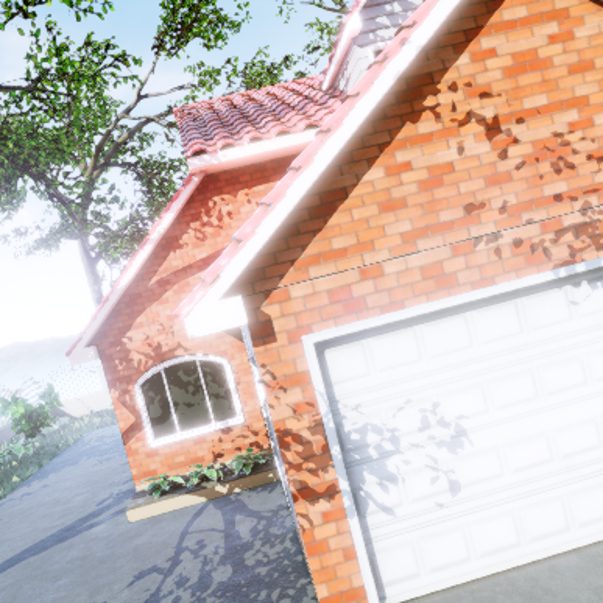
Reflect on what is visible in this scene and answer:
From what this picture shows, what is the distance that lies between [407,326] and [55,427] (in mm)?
23293

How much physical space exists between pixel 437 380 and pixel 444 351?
282 mm

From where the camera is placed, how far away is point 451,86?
4.64 meters

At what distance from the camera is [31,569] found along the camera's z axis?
25.4ft

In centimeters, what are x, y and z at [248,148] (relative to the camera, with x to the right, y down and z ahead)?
(-106, -292, 976)

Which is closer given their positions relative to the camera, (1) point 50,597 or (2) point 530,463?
(2) point 530,463

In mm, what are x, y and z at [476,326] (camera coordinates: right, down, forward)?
(1593, 246, 4715)

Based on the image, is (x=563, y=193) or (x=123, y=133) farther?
(x=123, y=133)

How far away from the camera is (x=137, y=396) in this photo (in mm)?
9864

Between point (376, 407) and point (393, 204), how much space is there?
1.82 metres

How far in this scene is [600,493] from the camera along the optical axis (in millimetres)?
4837

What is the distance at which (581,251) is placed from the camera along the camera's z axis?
4.77 meters

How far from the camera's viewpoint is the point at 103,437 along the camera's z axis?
60.4ft

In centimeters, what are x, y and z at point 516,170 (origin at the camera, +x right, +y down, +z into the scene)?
(191, -116, 470)

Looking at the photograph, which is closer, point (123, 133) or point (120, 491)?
point (120, 491)

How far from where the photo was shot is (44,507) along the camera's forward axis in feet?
36.4

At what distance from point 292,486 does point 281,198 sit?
2.47 meters

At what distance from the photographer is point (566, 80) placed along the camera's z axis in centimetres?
479

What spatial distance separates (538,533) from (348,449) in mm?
2007

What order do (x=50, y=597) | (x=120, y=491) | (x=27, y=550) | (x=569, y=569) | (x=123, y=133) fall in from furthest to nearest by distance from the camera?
(x=123, y=133), (x=120, y=491), (x=27, y=550), (x=50, y=597), (x=569, y=569)

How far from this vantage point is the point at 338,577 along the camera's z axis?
171 inches

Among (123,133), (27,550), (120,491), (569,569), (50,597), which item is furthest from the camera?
(123,133)

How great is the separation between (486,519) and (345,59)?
399 inches
